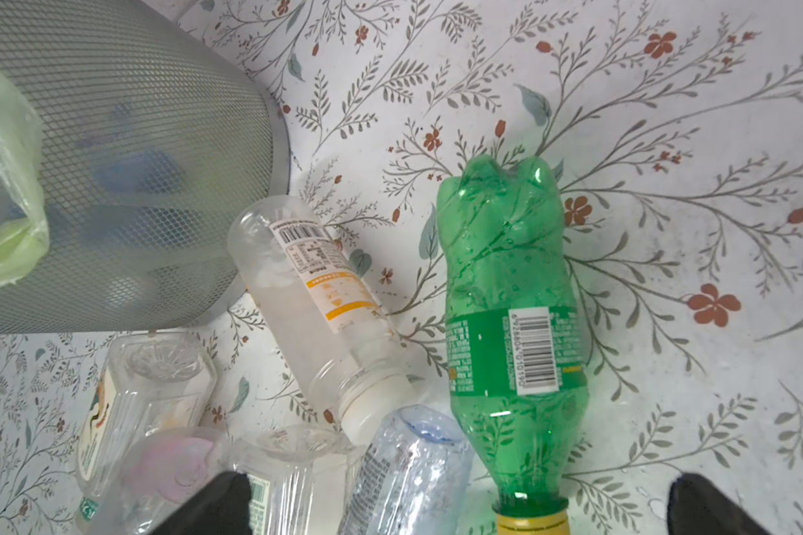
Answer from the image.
Is the fingertip distance to the green bottle seen at (510, 289) shorter than 17 cm? Write 1 for yes and 0 for no. Answer: 1
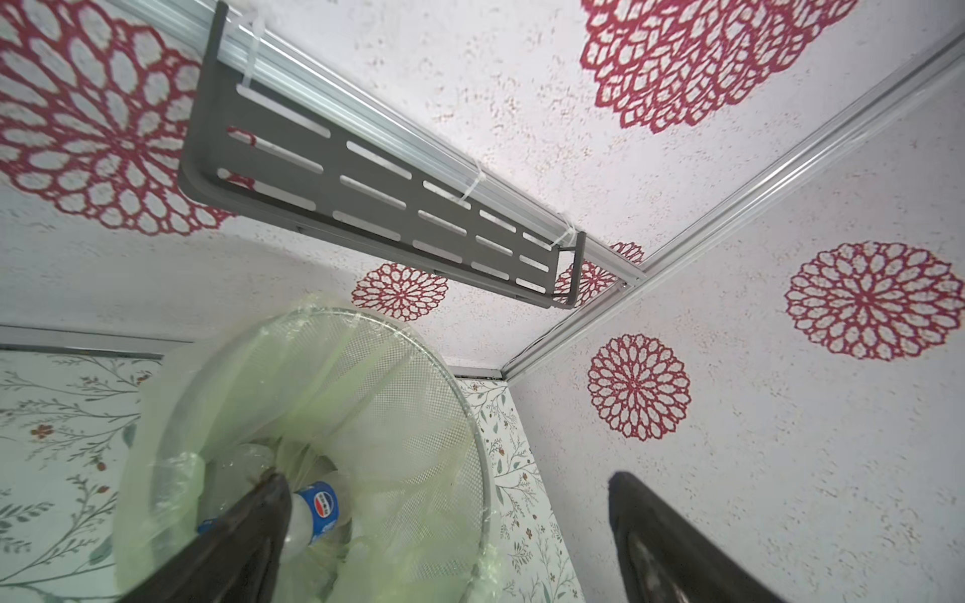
Is the fingertip distance to the bin seen at (470, 417) shorter than 10 cm? Write 1 for yes and 0 for no. Answer: 0
